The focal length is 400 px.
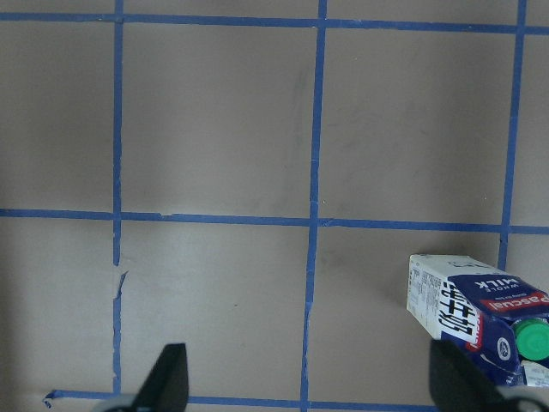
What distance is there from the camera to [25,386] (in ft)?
1.704

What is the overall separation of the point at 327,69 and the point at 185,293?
0.329 meters

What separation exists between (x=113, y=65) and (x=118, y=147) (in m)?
0.098

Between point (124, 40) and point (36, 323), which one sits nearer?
point (124, 40)

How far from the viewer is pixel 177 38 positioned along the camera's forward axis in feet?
1.562

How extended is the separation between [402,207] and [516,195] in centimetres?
14.1

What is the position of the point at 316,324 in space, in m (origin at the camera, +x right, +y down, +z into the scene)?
(0.048, 0.156, 0.507)

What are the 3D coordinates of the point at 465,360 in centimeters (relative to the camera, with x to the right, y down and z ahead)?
(6.0, 5.1, 12.7)

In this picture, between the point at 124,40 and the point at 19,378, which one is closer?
the point at 124,40

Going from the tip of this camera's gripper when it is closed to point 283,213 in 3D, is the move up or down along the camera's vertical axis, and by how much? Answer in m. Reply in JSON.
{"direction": "up", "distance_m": 0.048}

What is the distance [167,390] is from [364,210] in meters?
0.402

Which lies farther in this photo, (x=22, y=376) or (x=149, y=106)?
(x=22, y=376)

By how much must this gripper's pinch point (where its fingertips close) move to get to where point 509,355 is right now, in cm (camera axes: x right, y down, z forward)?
(17.3, 6.1, 15.4)

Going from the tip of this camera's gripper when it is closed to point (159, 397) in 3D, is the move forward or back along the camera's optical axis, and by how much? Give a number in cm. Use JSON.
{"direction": "back", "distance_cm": 4.8}

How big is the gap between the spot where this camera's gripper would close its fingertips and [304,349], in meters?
0.374

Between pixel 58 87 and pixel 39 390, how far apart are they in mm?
393

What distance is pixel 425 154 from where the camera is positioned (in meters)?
0.486

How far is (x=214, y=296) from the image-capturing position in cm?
50.5

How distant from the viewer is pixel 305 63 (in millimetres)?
477

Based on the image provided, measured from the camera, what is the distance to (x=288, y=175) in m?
0.490

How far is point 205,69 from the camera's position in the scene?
0.479 m

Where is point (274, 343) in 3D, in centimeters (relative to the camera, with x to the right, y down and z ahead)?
(-0.7, 18.1, 51.0)

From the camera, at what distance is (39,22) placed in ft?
1.563

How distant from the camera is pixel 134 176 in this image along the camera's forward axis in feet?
1.616

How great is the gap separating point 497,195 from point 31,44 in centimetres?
60.1
